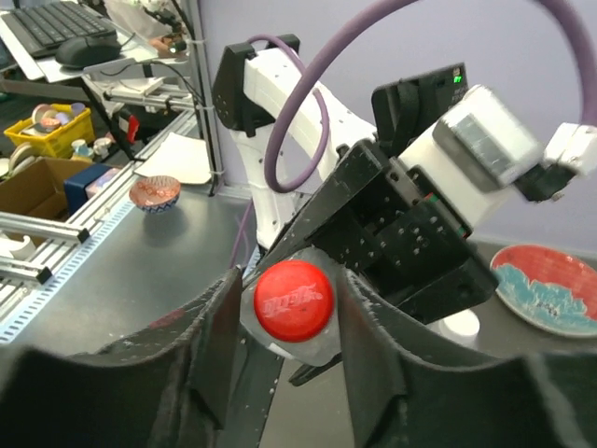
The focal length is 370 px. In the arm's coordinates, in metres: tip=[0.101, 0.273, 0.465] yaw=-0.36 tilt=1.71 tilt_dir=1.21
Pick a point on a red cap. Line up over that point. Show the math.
Red cap: pixel (293, 299)
Spot straight below the gripper: (289, 276)
Offset right in the picture ≈ 0.001 m
Offset up in the picture ≈ -0.020 m
Picture right, in the arm's axes = (cos(yaw), sin(yaw)) = (cos(-0.36), sin(-0.36)) = (0.936, -0.352)
Picture up, in the arm's axes = (-sin(yaw), cos(yaw)) = (0.352, 0.936)
Move = offset right × picture right + offset up × picture up = 0.001 × (0.936, -0.352) + (-0.020) × (0.352, 0.936) = (-0.006, -0.019) m
New position = tip + move = (0.101, 0.273) + (-0.006, -0.019) = (0.095, 0.254) m
Distance to move = √((-0.006)² + (-0.019)²) = 0.01992 m
Lined up already (within 0.02 m)? 0.01992 < 0.02, so yes
